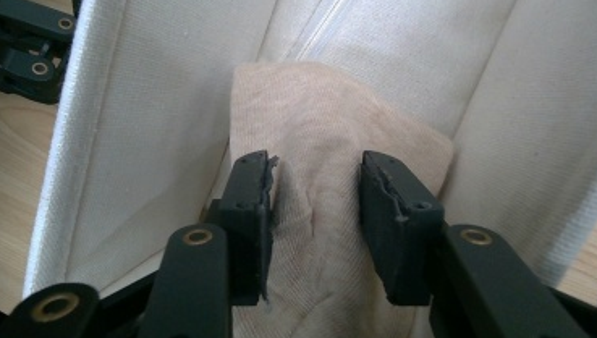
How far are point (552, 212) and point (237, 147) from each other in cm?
8.7

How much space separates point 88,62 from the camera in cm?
7.7

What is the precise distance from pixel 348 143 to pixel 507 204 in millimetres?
49

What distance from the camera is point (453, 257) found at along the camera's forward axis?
64mm

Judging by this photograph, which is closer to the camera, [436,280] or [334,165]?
[436,280]

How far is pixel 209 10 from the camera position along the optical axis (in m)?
0.112

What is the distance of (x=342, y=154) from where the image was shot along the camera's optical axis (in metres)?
0.117

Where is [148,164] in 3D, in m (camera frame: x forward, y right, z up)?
(0.114, -0.049, 0.002)

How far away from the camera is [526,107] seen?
10.0cm

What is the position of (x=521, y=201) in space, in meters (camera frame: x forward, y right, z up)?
(0.077, 0.048, -0.007)

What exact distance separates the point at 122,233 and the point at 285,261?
2.18 inches

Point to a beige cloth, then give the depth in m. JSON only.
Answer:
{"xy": [326, 120], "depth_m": 0.120}

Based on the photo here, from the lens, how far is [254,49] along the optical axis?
0.506 feet

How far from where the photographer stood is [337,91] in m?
0.128

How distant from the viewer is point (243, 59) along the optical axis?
5.72 inches

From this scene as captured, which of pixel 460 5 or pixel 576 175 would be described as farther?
pixel 460 5

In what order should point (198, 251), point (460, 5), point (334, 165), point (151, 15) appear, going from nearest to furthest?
1. point (198, 251)
2. point (151, 15)
3. point (334, 165)
4. point (460, 5)

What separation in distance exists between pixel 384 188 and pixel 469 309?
37 mm
